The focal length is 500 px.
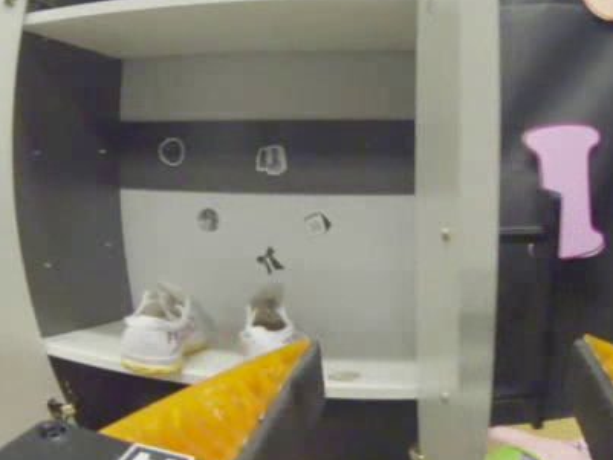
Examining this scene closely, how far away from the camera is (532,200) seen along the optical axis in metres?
0.922

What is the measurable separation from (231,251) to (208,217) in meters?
0.069

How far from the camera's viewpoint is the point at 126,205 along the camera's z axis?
2.610ft

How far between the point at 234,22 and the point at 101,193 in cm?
38.7

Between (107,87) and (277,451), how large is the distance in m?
0.753

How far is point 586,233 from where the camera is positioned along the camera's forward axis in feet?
2.949

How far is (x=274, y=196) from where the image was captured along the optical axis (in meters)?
0.739

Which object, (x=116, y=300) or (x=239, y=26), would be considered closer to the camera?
(x=239, y=26)

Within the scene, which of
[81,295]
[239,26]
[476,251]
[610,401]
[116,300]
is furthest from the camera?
[116,300]

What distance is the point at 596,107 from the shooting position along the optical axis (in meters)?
0.850

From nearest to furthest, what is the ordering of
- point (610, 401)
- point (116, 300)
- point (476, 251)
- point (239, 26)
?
point (610, 401) → point (476, 251) → point (239, 26) → point (116, 300)

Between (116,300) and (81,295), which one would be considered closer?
(81,295)

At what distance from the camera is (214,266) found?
0.780 meters

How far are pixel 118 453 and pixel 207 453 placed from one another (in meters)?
0.021

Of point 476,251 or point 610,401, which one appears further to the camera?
point 476,251

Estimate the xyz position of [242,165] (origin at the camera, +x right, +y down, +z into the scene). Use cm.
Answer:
(-10.0, -10.7, 74.1)

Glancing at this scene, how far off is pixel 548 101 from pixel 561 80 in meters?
0.064

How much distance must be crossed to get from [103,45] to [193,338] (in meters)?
0.472

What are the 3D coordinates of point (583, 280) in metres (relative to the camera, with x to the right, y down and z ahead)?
(0.581, 0.142, 0.925)

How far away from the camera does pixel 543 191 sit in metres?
0.901

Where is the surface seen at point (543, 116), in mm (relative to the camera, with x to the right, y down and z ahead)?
(481, -259, 888)

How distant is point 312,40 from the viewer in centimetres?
61.1

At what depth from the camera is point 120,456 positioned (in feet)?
0.288
